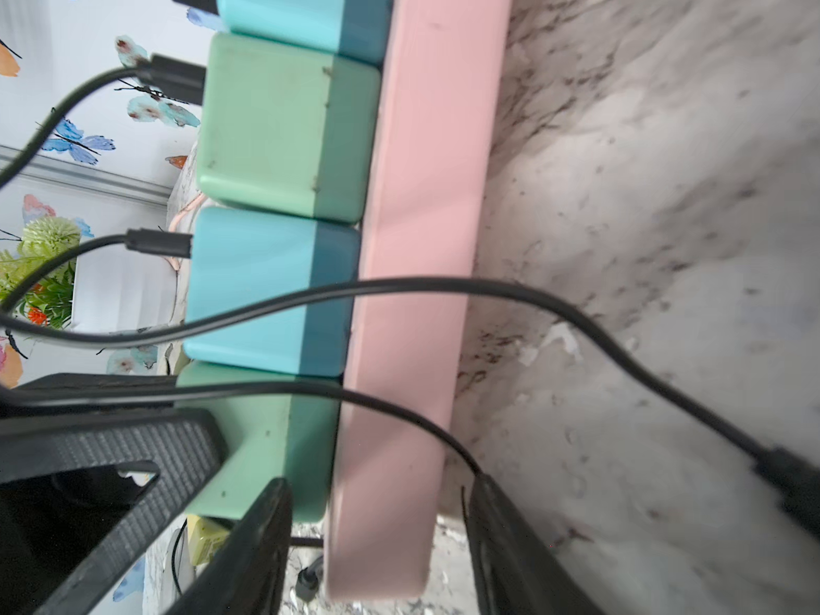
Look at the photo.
The pink power strip at (449, 25) — how far ahead of the fingertips along the approach axis?
A. 6 cm
B. 3 cm
-> B.
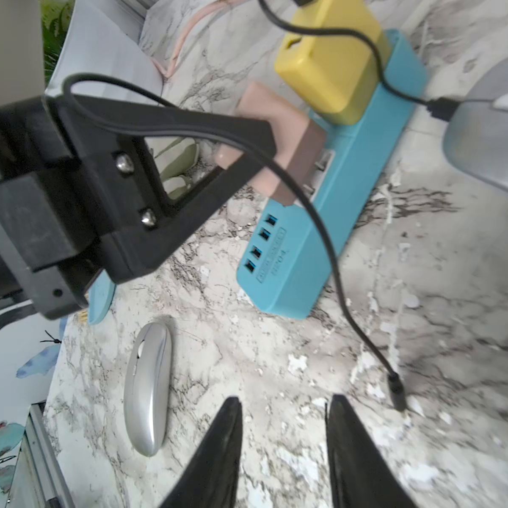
The silver wireless mouse at (149, 364) — how far ahead of the fingertips along the approach axis?
A. 13 cm
B. 22 cm
-> A.
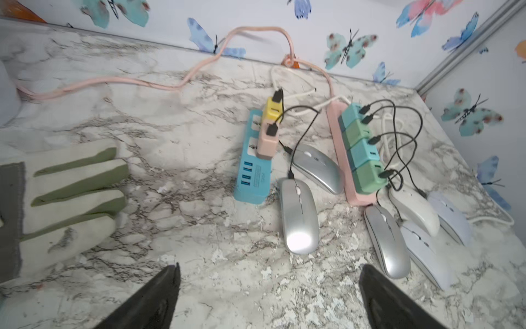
The wireless mouse at (316, 166) — how far ahead of the fingertips along the approach axis?
A. 24 cm
B. 102 cm
C. 49 cm
-> A.
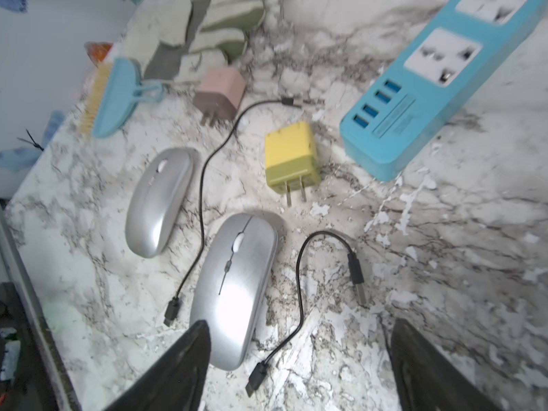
The pale mouse at (234, 277) — how far ahead of the fingertips along the approach axis?
A. 7 cm
B. 24 cm
C. 44 cm
D. 13 cm
-> A.
